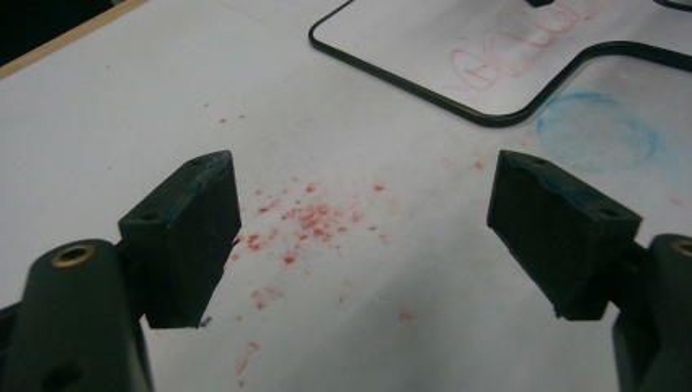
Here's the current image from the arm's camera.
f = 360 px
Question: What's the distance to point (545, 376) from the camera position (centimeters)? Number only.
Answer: 10.8

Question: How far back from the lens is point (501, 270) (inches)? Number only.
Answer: 5.1

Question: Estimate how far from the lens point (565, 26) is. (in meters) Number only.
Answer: 0.194

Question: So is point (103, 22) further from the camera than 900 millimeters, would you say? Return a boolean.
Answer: false

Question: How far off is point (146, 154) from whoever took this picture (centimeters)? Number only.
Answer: 20.9

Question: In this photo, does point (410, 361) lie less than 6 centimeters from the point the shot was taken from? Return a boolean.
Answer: false

